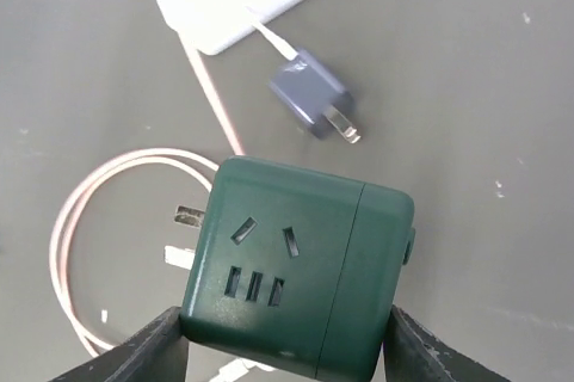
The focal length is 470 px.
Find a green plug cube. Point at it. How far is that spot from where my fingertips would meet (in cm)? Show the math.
Where the fingertips would meet: pixel (287, 318), depth ≈ 14.9 cm
Green plug cube: pixel (303, 250), depth ≈ 12.7 cm
Forward = object depth - fingertip depth = 12.7 - 14.9 = -2.2 cm
Right of the fingertips ≈ 0.5 cm
Down from the fingertips ≈ -2.1 cm
Distance = sqrt(forward^2 + right^2 + down^2) = sqrt((-2.2)^2 + 0.5^2 + (-2.1)^2) = 3.1 cm
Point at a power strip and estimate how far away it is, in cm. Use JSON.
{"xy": [210, 14], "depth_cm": 25.0}
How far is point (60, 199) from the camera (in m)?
0.311
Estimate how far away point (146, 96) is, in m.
0.293
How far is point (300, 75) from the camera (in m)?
0.234
